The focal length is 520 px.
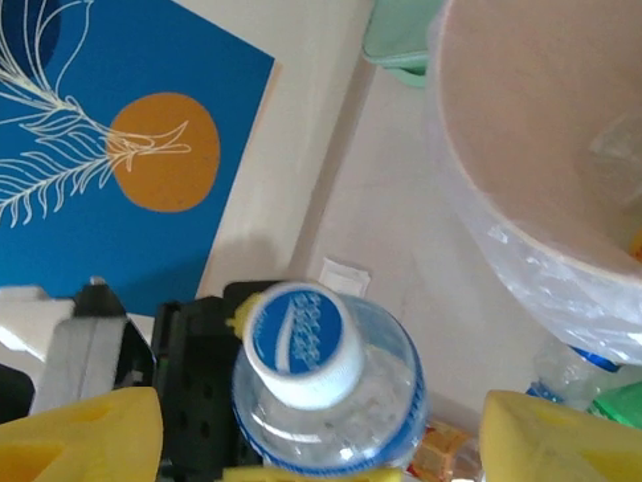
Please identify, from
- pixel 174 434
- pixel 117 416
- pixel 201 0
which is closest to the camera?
pixel 117 416

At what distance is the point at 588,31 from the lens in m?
0.329

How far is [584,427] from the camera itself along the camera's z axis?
0.253 feet

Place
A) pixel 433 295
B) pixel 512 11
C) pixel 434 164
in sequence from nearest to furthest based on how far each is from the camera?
pixel 434 164, pixel 512 11, pixel 433 295

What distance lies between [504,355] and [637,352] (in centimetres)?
31.3

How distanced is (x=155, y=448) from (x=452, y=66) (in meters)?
0.244

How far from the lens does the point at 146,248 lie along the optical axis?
2.304 feet

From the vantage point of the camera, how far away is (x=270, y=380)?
0.135 metres

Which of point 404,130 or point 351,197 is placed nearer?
point 404,130

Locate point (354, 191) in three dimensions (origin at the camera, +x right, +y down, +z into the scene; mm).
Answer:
(47, -72, 752)

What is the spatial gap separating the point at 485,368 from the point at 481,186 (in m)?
0.350

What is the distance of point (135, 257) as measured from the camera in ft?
2.283

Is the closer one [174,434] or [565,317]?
[174,434]

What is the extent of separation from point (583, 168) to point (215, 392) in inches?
10.68

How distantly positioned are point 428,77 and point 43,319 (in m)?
0.214

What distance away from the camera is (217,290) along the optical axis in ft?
2.572

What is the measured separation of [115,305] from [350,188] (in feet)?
1.989

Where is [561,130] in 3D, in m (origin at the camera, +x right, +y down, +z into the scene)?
(0.155, -0.071, 0.335)

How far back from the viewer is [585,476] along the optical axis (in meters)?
0.064

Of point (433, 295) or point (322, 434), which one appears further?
point (433, 295)

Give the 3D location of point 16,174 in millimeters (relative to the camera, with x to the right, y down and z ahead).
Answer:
(-353, -77, 591)

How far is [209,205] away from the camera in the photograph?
74.8 centimetres

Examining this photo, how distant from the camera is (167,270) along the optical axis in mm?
728
